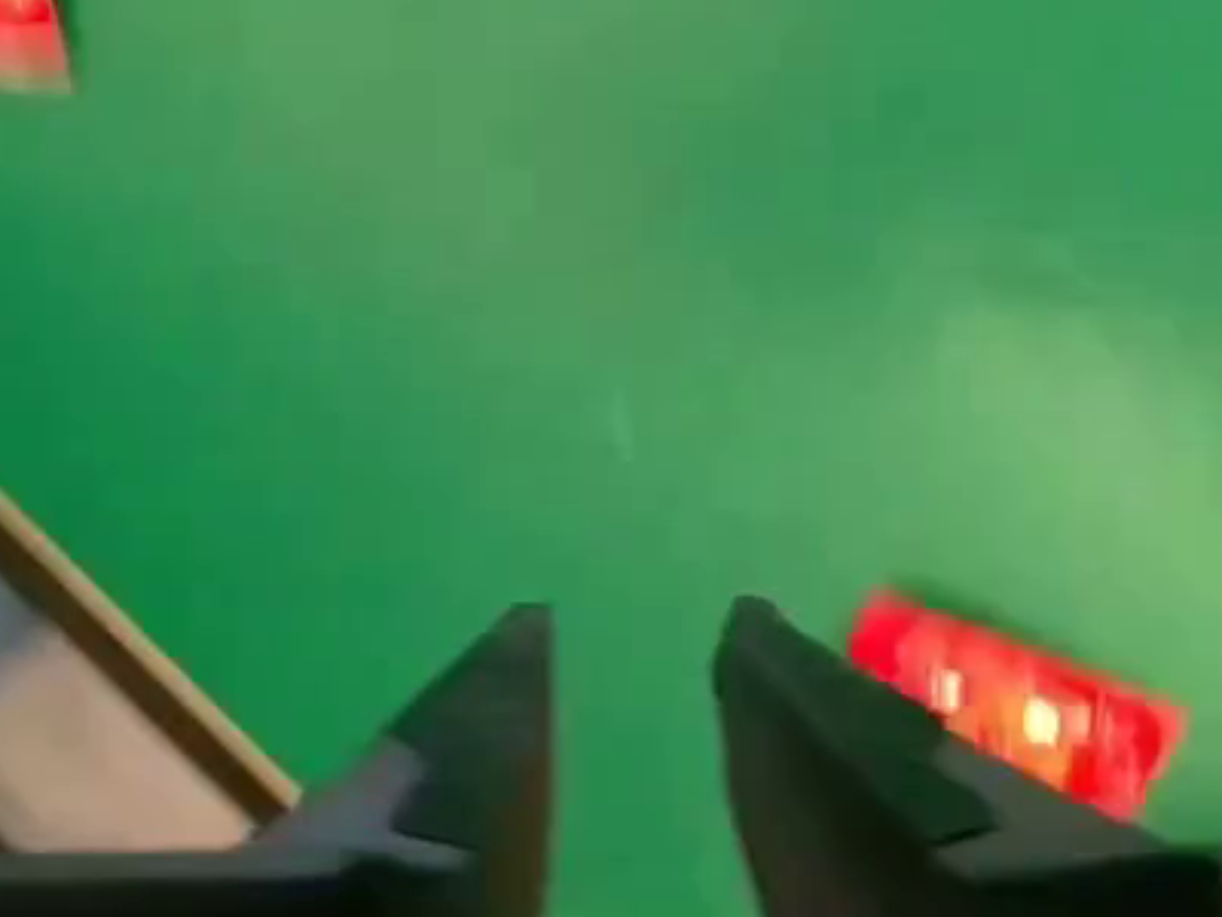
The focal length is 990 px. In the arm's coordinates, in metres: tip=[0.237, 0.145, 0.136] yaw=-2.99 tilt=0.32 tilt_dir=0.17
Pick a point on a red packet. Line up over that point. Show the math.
Red packet: pixel (1079, 732)
Spot straight below the gripper: (786, 353)
Gap right in the image ≈ 0.078 m
Gap up in the image ≈ -0.086 m
Image right, in the arm's axes = (cos(yaw), sin(yaw)) = (cos(-2.99), sin(-2.99)) = (-0.989, -0.151)
Image up, in the arm's axes = (-sin(yaw), cos(yaw)) = (0.151, -0.989)
Move = gap right × image right + gap up × image up = 0.078 × (-0.989, -0.151) + (-0.086) × (0.151, -0.989) = (-0.090, 0.073) m
New position = tip + move = (0.237, 0.145) + (-0.090, 0.073) = (0.147, 0.218) m
Length of the move = √((-0.090)² + 0.073²) = 0.116 m
Lined up to begin with (within 0.02 m)? 0.116 ≥ 0.02, so no
